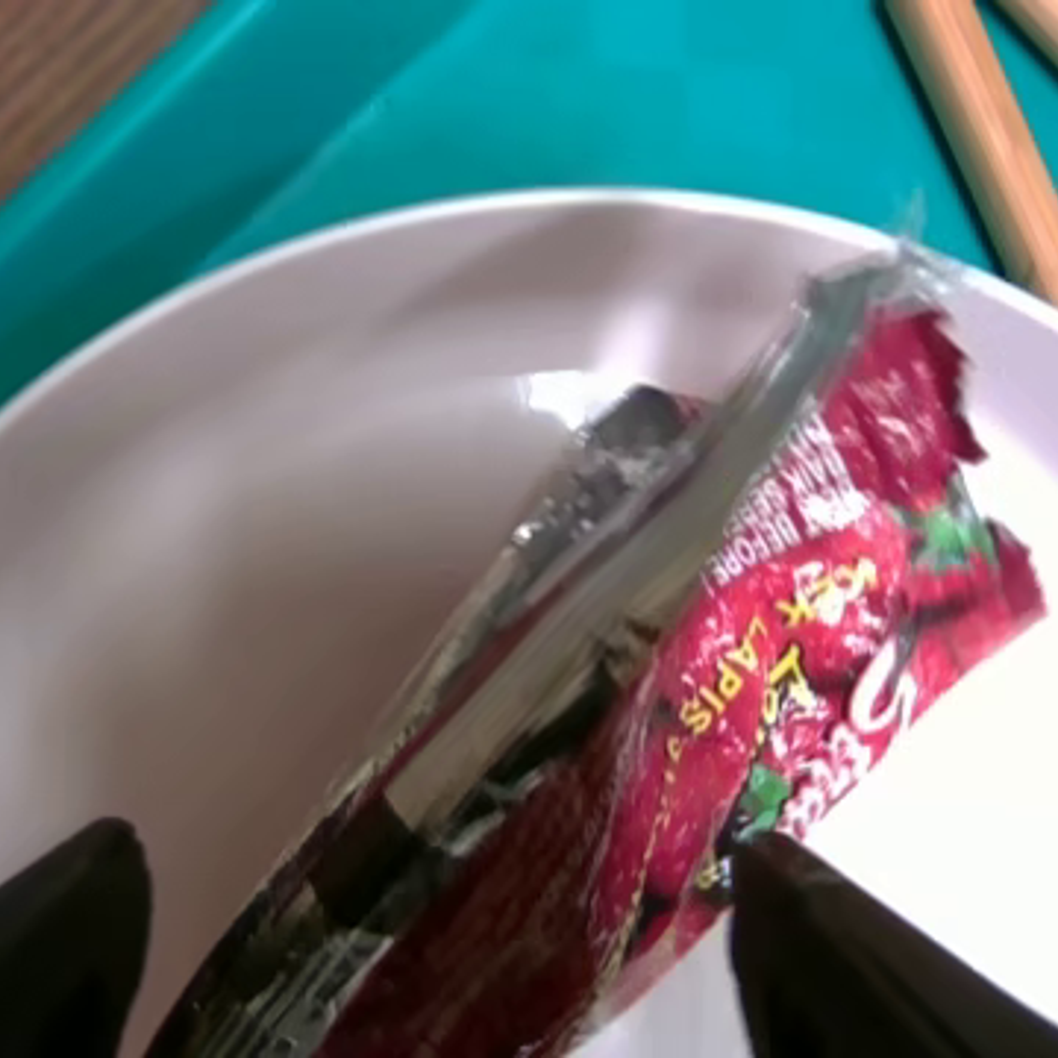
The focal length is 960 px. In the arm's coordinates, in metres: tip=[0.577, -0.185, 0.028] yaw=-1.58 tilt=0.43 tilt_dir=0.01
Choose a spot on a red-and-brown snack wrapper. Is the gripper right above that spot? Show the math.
Red-and-brown snack wrapper: pixel (639, 730)
Spot straight below the gripper: (434, 869)
Error right in the picture ≈ 0.019 m
Error up in the picture ≈ 0.017 m
Picture right, in the arm's axes = (cos(yaw), sin(yaw)) = (cos(-1.58), sin(-1.58)) = (-0.009, -1.000)
Picture up, in the arm's axes = (-sin(yaw), cos(yaw)) = (1.000, -0.009)
Move = error right · picture right + error up · picture up = 0.019 · (-0.009, -1.000) + 0.017 · (1.000, -0.009) = (0.017, -0.019) m
New position = tip + move = (0.577, -0.185) + (0.017, -0.019) = (0.594, -0.204) m
Distance to move = √(0.017² + (-0.019)²) = 0.025 m
Lined up (within 0.02 m)? 0.025 ≥ 0.02, so no
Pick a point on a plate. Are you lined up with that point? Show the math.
Plate: pixel (151, 598)
Spot straight below the gripper: (434, 869)
Error right in the picture ≈ -0.033 m
Error up in the picture ≈ 0.026 m
Picture right, in the arm's axes = (cos(yaw), sin(yaw)) = (cos(-1.58), sin(-1.58)) = (-0.009, -1.000)
Picture up, in the arm's axes = (-sin(yaw), cos(yaw)) = (1.000, -0.009)
Move = error right · picture right + error up · picture up = -0.033 · (-0.009, -1.000) + 0.026 · (1.000, -0.009) = (0.026, 0.033) m
New position = tip + move = (0.577, -0.185) + (0.026, 0.033) = (0.603, -0.152) m
Distance to move = √(0.026² + 0.033²) = 0.042 m
Lined up (within 0.02 m)? 0.042 ≥ 0.02, so no
